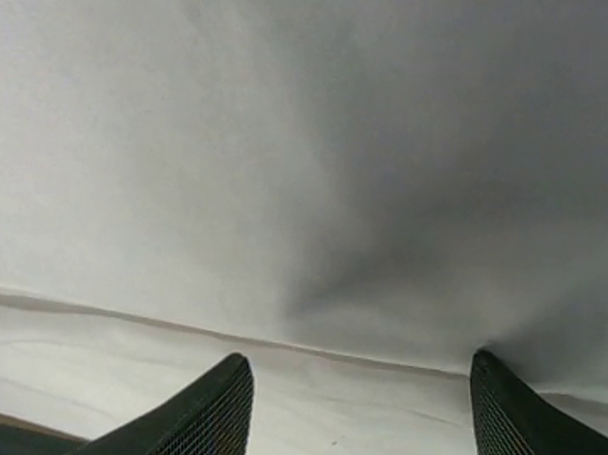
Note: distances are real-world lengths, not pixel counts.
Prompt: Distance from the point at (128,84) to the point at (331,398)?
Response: It's about 10.6 cm.

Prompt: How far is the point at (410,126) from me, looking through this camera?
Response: The point at (410,126) sits about 9.7 cm away.

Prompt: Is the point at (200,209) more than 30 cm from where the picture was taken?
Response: No.

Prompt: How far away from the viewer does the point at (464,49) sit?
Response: Depth: 8.3 cm.

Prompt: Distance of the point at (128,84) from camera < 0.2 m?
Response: Yes.

